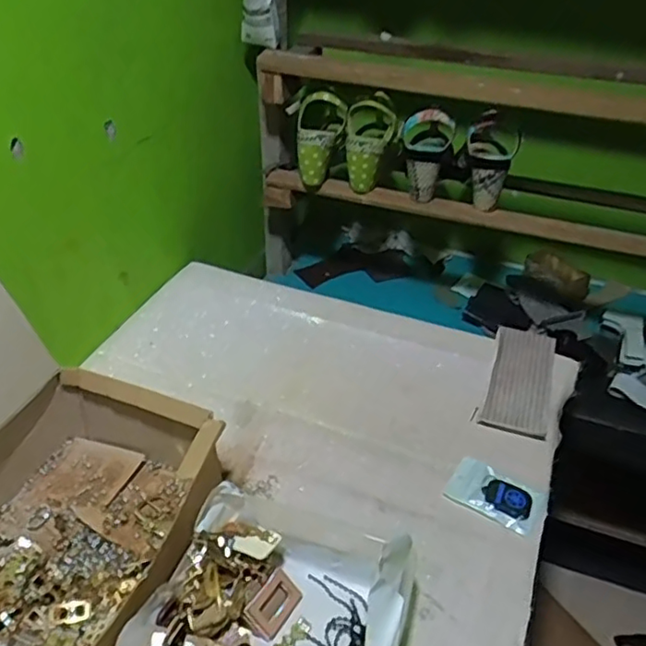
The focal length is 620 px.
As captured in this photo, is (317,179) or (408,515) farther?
(317,179)

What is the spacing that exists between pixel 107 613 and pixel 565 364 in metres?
0.625

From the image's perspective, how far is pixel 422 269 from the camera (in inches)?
51.04

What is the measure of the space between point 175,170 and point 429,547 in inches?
24.95

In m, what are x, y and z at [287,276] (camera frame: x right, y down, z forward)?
(-0.070, -0.091, 1.219)

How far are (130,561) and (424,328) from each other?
1.579 ft

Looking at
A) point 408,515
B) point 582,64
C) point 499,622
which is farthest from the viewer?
point 582,64

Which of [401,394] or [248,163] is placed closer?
[401,394]

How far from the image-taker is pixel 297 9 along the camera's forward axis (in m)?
1.155

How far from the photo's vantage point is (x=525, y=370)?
827 mm

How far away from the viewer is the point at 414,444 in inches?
29.26

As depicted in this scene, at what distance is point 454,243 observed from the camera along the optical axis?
128.2cm

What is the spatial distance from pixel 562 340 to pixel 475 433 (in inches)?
14.53

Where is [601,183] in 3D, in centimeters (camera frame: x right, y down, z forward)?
(48.8, -24.5, 109.3)

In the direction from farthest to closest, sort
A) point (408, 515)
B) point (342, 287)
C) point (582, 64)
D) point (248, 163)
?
point (342, 287) > point (248, 163) > point (582, 64) > point (408, 515)

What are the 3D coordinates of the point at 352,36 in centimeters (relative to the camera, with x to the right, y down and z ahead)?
(5.2, -49.7, 108.1)

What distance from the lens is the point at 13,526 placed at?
633 mm

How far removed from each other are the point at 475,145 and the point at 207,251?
1.592 ft

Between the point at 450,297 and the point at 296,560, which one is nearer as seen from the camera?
the point at 296,560

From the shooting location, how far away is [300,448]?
72.8 centimetres

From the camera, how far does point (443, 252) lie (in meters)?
1.256

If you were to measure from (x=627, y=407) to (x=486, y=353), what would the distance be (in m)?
0.273

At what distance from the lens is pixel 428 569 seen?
0.616 meters
